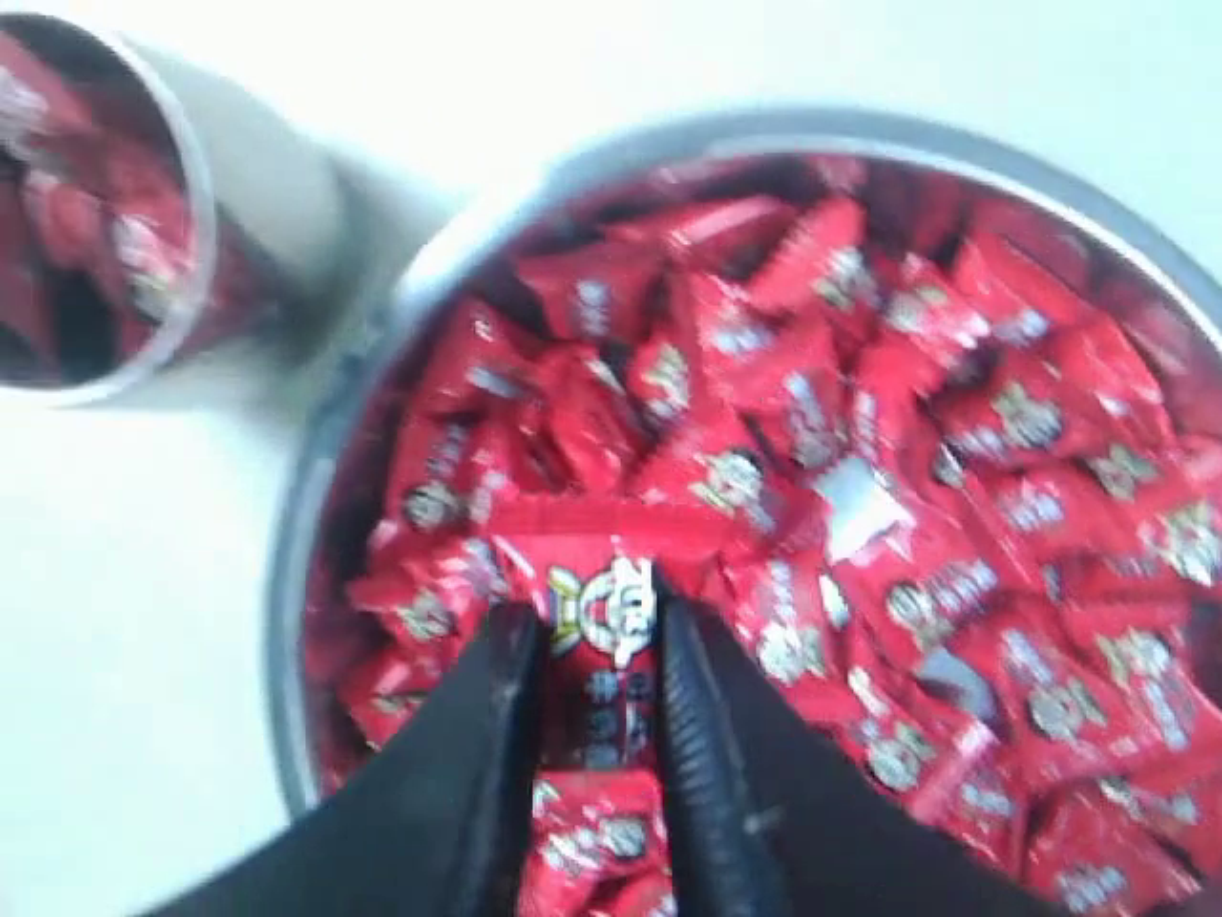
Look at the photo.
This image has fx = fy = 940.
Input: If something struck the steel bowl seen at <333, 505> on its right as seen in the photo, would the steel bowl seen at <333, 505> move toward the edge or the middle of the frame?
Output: the edge
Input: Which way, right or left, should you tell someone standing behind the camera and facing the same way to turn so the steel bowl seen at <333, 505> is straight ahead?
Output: left
